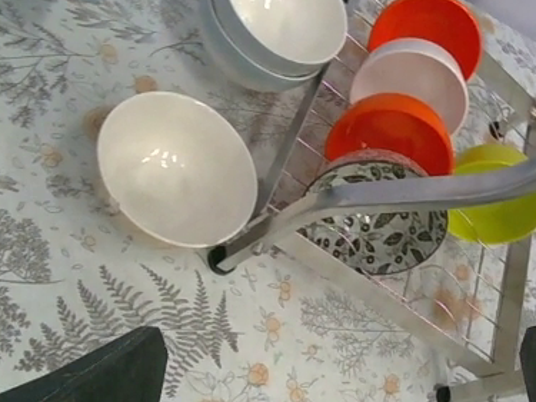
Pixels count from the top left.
Carrying the speckled bowl near (385, 243) to the white bowl near (177, 172) means a horizontal move to the left in the frame.
The vertical direction in the picture that takes the white bowl near (177, 172) to the speckled bowl near (385, 243) is down.
